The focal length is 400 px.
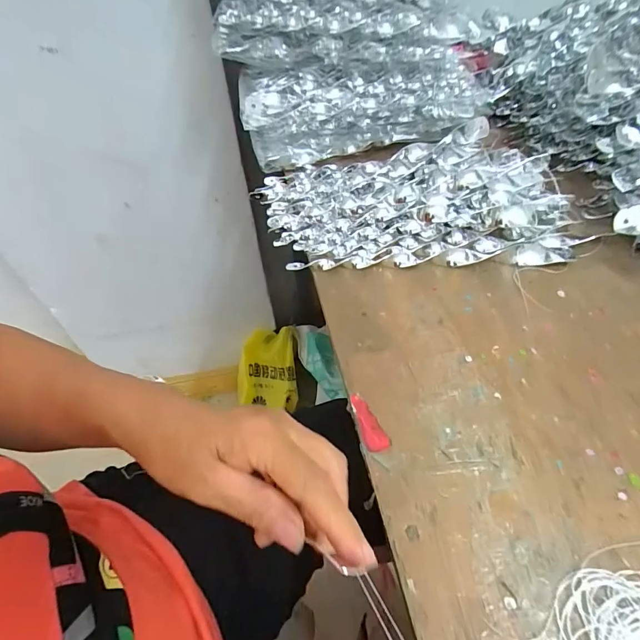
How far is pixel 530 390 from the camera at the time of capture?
31.9cm

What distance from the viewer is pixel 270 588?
39.6cm

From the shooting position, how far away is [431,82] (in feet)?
1.680

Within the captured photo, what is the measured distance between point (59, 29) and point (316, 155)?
34.6cm

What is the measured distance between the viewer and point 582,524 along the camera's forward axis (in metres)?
0.253

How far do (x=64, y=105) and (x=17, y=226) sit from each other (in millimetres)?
249

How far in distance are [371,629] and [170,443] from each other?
45.8 centimetres

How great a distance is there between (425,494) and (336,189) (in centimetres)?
32.2

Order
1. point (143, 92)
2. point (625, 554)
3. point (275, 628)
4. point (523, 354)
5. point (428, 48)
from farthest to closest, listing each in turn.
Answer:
1. point (143, 92)
2. point (428, 48)
3. point (275, 628)
4. point (523, 354)
5. point (625, 554)

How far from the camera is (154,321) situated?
0.878m

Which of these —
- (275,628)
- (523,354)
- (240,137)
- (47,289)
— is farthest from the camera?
(47,289)

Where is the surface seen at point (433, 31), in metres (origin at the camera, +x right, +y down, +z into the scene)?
(0.131, -0.333, 0.460)

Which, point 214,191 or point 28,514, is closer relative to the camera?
point 28,514

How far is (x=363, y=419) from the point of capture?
30.5 centimetres

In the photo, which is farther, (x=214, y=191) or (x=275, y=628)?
(x=214, y=191)

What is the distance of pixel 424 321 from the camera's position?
36.4 centimetres

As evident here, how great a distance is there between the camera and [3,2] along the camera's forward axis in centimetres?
47.0

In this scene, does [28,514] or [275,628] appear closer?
[28,514]

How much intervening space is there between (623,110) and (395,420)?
462 mm

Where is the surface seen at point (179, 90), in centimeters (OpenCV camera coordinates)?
(-18.6, -30.4, 52.6)

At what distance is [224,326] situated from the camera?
0.924m

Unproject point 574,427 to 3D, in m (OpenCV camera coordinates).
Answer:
(0.190, 0.080, 0.296)

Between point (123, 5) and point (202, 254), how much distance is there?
41.2 cm
